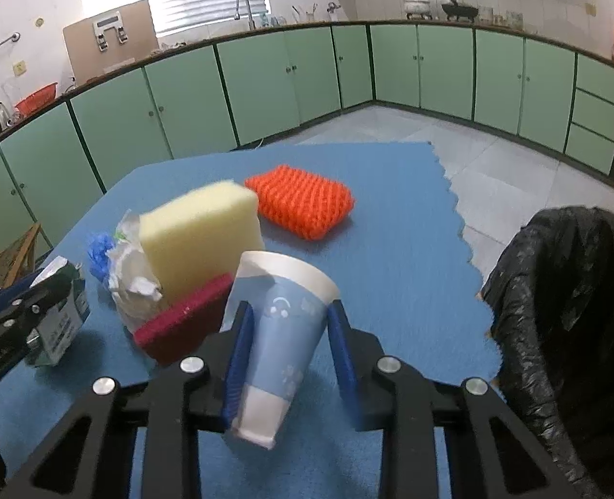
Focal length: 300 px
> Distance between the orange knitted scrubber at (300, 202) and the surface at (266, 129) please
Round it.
6 feet
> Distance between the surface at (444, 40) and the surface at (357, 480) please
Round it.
7 feet
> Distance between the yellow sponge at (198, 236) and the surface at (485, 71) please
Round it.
7 feet
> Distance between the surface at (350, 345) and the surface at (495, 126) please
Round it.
7 feet
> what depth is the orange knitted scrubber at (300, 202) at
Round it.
1 foot
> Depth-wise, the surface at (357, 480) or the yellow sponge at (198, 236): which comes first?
the surface at (357, 480)
